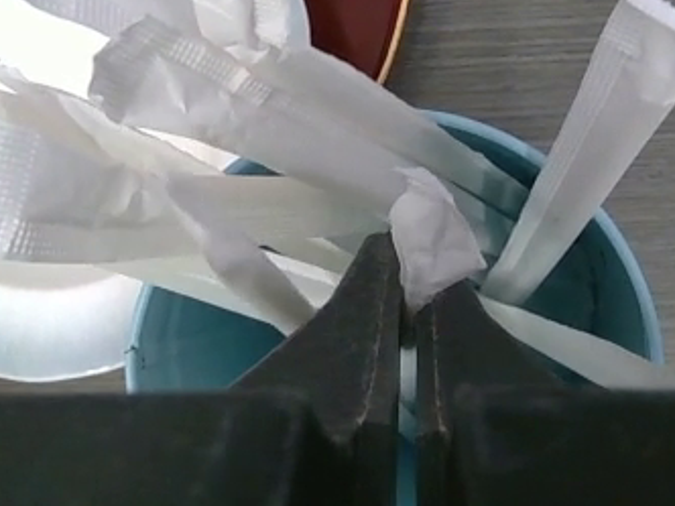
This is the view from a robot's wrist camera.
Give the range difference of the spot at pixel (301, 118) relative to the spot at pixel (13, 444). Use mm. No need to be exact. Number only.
87
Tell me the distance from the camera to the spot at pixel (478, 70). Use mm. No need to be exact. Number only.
302
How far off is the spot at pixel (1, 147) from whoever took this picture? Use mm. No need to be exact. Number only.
100
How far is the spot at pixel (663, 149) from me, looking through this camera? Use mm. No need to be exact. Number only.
287
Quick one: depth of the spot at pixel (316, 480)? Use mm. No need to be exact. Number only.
45
